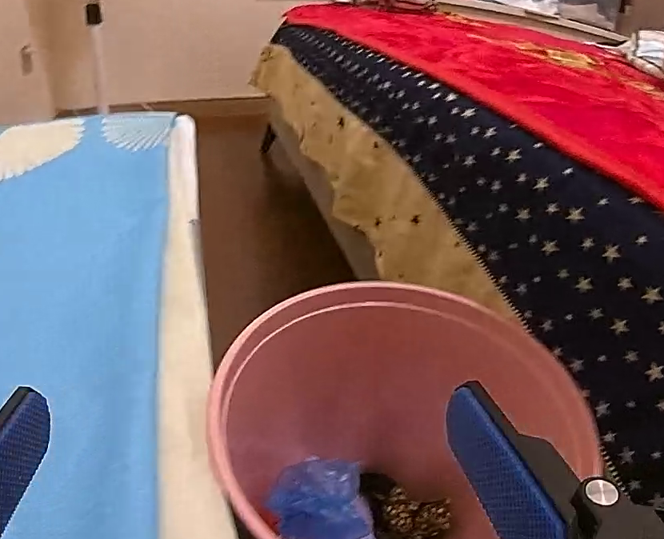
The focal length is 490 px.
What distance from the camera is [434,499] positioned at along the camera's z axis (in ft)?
1.395

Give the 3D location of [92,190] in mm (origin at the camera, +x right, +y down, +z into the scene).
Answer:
(-239, -80, 449)

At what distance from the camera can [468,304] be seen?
1.224 ft

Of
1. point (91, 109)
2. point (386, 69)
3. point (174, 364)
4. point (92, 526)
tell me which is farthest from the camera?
point (91, 109)

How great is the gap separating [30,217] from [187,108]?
1.340 meters

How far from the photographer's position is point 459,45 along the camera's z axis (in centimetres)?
59.7

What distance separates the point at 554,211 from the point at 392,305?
143mm

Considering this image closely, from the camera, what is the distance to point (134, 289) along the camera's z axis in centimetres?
31.3

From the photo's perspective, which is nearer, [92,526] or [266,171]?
[92,526]

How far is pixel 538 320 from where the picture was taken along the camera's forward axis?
0.347 metres

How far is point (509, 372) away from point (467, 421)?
27.4 cm

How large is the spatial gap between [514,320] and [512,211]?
8.4 cm

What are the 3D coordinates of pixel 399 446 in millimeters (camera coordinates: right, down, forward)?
(68, 165, 442)

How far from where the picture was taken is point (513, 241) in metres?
0.369

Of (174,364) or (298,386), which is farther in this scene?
(298,386)

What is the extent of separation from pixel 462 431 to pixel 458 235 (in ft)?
1.142

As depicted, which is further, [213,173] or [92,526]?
[213,173]

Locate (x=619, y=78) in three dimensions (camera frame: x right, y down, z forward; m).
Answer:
(0.450, -0.278, 0.616)

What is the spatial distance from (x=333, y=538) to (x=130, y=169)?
406 mm

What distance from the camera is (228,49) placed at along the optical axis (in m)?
1.558

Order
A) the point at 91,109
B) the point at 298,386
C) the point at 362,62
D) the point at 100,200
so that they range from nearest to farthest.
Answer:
the point at 298,386, the point at 100,200, the point at 362,62, the point at 91,109

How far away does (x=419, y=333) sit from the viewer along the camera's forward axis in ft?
1.273

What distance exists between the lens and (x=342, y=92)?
70.4 centimetres
